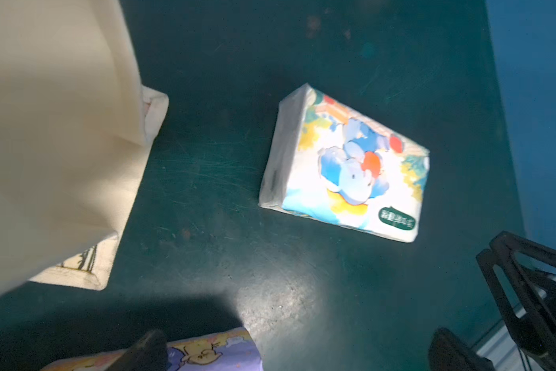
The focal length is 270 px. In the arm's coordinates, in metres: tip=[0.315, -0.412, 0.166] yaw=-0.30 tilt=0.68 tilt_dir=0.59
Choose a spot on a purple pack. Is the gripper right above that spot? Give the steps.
Purple pack: at (214, 370)
Spot straight below the gripper: (222, 243)
Gap right in the picture ~ -0.014 m
Gap up in the picture ~ -0.066 m
Picture right, in the arm's axes = (cos(yaw), sin(yaw)) = (cos(-0.30), sin(-0.30)) = (0.955, -0.296)
Picture up, in the arm's axes = (-sin(yaw), cos(yaw)) = (0.296, 0.955)
Move = gap right * picture right + gap up * picture up = -0.014 * (0.955, -0.296) + (-0.066) * (0.296, 0.955) = (-0.033, -0.059) m
Goal = tip + move = (0.315, -0.412) + (-0.033, -0.059) = (0.282, -0.471) m
Length of the move = sqrt((-0.033)**2 + (-0.059)**2) = 0.068 m
Lined up (within 0.02 m)? 0.068 >= 0.02, so no
